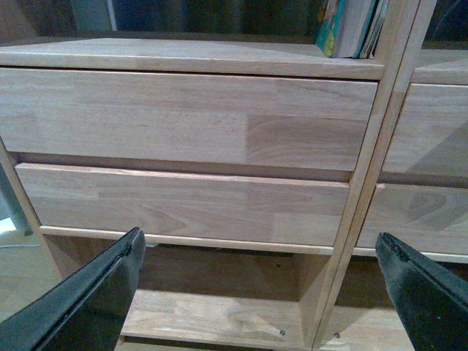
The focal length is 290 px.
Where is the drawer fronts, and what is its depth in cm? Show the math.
Pixel: (182, 118)
Edges: (184, 163), (188, 75)
Size in pixels = √((188 - 184)² + (163 - 75)²) = 88 px
True size ≈ 12.9 cm
Distance from the camera = focal length · true size / size in pixels = 290 · 12.9 / 88 = 42.5 cm
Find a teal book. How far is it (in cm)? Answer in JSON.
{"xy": [344, 30], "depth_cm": 37.0}
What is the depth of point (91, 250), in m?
0.73
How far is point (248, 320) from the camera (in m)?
0.76
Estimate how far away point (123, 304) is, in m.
0.09
